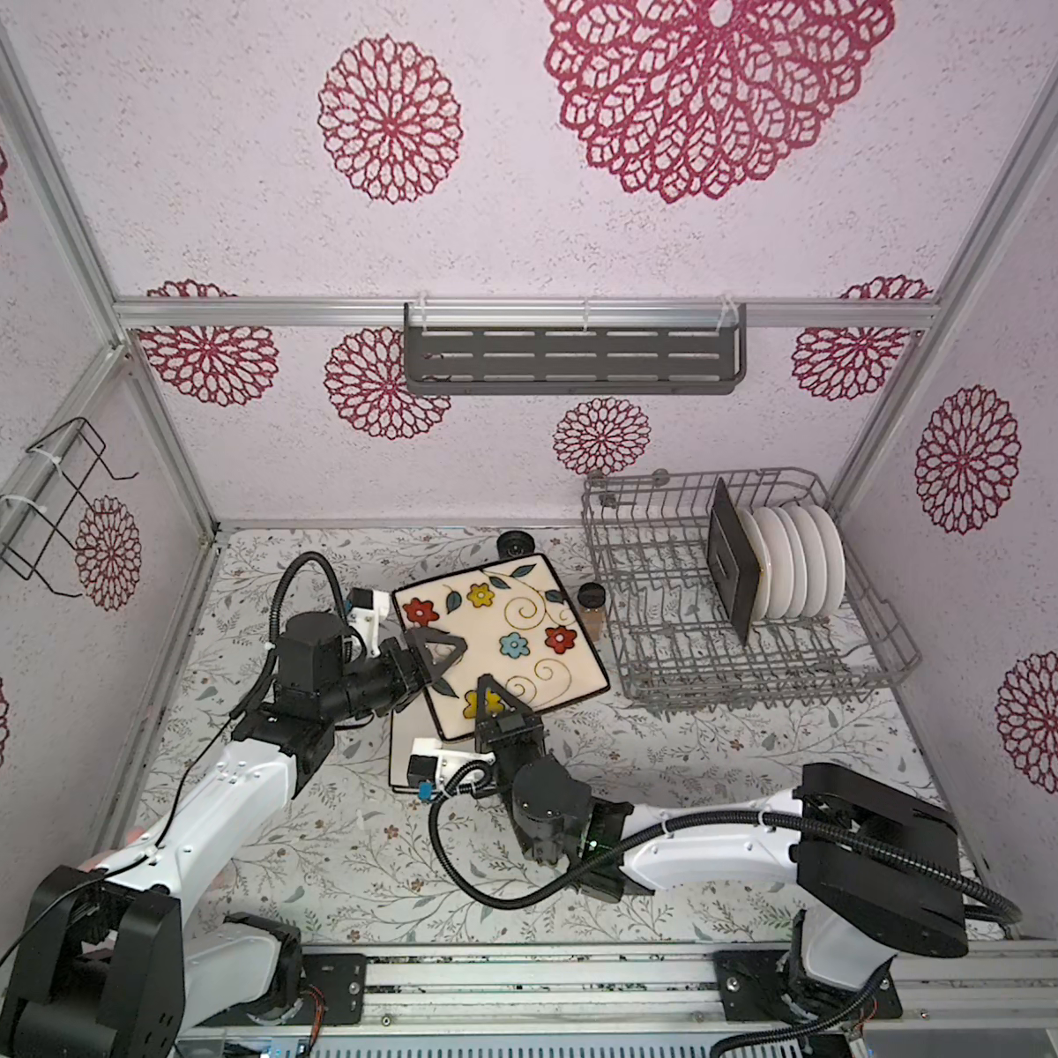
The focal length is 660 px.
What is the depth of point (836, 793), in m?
0.477
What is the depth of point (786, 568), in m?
0.976
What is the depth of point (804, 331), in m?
0.995
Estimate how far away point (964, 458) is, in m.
0.942
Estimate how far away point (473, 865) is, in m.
0.845
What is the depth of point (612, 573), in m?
1.157
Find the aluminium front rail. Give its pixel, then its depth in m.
(318, 990), 0.746 m
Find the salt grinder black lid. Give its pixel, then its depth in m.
(510, 541), 1.045 m
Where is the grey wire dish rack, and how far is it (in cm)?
(673, 642), 106.2 cm
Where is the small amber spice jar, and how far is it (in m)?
(592, 595), 1.001 m
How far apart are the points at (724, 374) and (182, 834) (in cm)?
88.5
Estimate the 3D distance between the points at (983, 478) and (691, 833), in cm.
72.0
